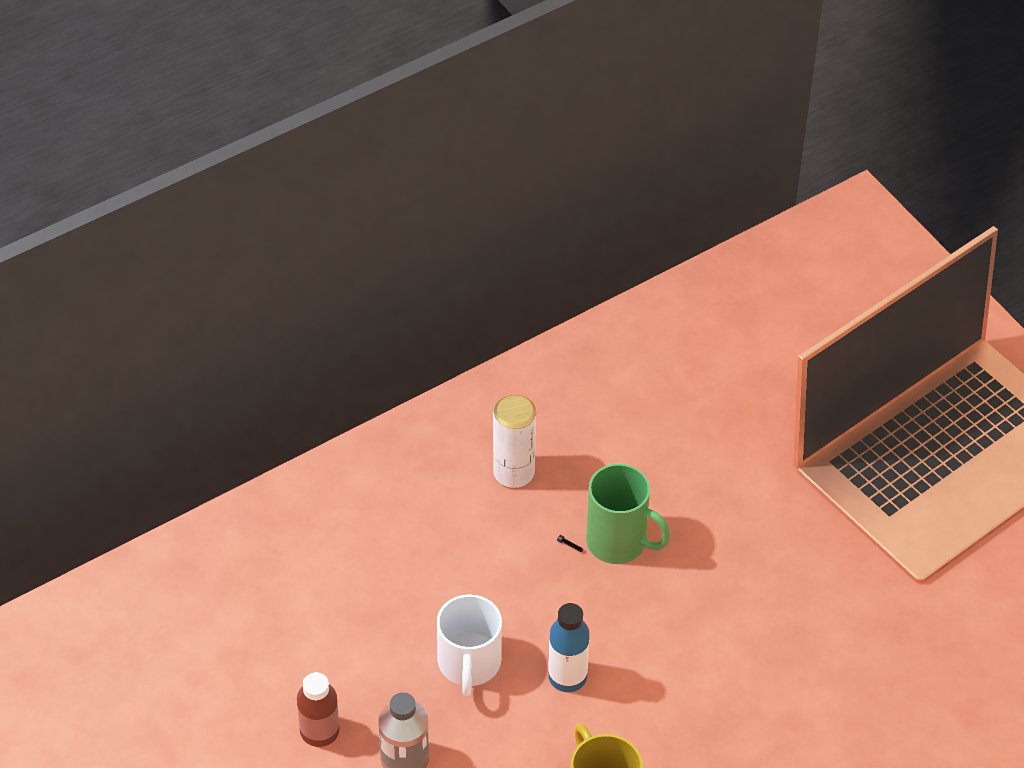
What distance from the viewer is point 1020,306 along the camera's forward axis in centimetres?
459.9

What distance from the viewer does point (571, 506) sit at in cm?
353.4

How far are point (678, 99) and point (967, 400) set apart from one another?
574mm

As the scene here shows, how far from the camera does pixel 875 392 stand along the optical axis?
3578 mm

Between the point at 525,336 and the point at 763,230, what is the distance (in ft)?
1.276

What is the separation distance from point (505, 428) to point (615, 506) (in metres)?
0.179

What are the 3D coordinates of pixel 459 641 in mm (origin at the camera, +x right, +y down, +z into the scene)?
(-64, 316, 3402)

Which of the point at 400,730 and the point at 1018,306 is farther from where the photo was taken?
the point at 1018,306

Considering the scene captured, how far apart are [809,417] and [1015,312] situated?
1.192m

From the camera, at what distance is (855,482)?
3.545m

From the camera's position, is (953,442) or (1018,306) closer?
(953,442)

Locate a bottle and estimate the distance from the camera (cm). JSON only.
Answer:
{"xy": [568, 649], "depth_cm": 328.8}

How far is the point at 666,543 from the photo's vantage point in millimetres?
3438

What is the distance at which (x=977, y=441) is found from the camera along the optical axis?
3.588m

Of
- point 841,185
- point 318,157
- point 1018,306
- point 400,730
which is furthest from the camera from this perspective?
point 1018,306

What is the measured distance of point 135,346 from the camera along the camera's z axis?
348.0cm

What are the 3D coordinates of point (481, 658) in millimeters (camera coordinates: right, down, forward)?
(-37, 329, 3324)

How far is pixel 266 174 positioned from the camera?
339.4 centimetres
